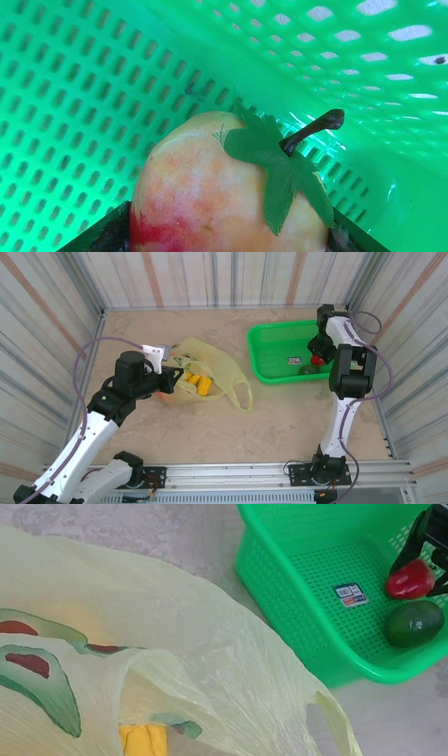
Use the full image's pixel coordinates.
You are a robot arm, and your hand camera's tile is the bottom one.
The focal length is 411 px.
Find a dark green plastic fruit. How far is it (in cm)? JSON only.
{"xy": [416, 622], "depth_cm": 50.8}
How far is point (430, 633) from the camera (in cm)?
51.1
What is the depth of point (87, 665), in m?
0.166
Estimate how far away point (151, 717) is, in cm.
27.2
